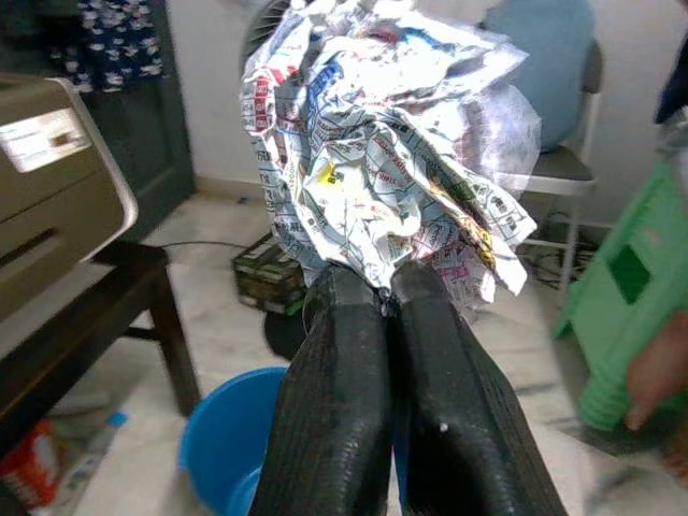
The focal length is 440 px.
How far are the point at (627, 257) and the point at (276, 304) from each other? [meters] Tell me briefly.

Between the point at (627, 257) and the point at (276, 304), the distance is 0.813 m.

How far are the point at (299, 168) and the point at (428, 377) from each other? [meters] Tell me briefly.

Between the point at (299, 168) and the point at (428, 377), the distance is 0.062 m.

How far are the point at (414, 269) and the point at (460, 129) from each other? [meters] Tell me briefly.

Between the point at (414, 269) and the point at (460, 129), the distance is 0.041 m.

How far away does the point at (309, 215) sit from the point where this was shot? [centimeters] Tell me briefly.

The camera is separated from the point at (309, 215) by 10.0 cm.

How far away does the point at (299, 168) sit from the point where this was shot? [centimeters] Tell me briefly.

Along the camera's viewing axis, the point at (299, 168) is 10.5 cm out.

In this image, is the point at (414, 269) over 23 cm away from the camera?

no

